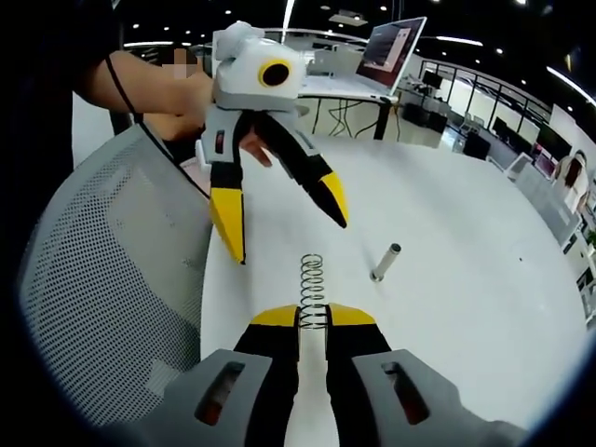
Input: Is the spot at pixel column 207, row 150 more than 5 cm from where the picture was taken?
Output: yes
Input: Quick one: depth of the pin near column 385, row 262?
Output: 19.0 cm
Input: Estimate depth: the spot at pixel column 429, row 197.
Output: 34.8 cm
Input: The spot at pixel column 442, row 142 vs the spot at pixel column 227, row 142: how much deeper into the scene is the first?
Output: 318.1 cm
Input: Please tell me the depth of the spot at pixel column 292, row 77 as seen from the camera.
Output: 13.5 cm
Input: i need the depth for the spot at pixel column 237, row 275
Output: 20.7 cm
